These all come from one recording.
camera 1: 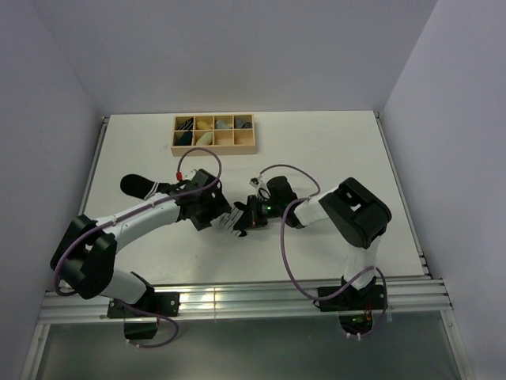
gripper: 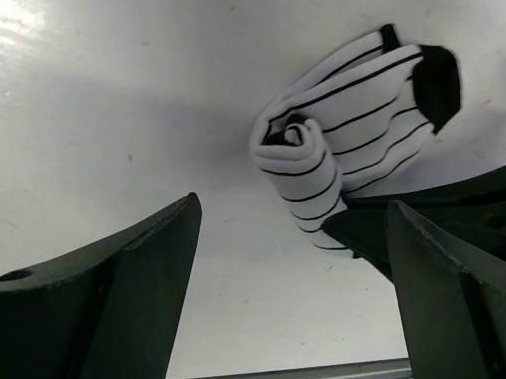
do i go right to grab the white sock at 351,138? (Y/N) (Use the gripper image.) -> Y
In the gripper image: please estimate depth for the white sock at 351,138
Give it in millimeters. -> 198 millimeters
